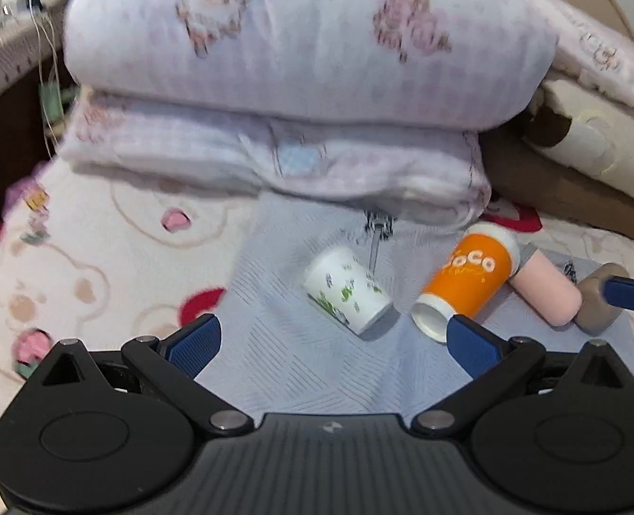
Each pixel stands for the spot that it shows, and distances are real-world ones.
> Between the point at (104, 258) and the point at (488, 386), what's the distance?
17.7 inches
> How far away from the viewer does the point at (310, 91) sit?
14.0 inches
> How far does the camera sit from the point at (488, 386)?
2.8 inches
